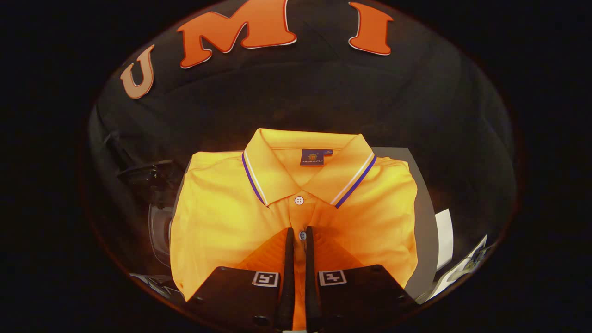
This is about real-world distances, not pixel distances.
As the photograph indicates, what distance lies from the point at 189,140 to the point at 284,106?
0.499m

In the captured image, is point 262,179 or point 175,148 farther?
point 175,148

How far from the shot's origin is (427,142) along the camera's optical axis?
688mm

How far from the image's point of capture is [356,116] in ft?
1.852

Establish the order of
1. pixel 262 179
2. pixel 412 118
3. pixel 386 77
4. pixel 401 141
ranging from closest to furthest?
1. pixel 262 179
2. pixel 386 77
3. pixel 412 118
4. pixel 401 141

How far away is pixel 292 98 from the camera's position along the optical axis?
1.571 feet

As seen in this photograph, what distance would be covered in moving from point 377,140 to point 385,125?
0.120m

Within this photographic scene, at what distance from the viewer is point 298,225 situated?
0.515ft

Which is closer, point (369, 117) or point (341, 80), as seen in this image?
point (341, 80)

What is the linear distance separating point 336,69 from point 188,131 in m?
0.665

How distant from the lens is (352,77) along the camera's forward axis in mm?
400

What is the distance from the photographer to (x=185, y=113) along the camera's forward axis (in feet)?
1.429

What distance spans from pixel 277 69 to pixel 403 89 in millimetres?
484

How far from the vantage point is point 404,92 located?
42.5 centimetres

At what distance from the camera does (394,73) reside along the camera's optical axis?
35.5 centimetres

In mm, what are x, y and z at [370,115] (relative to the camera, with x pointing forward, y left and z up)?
(561, -296, 279)

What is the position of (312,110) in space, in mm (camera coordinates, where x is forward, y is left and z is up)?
(537, -43, 272)
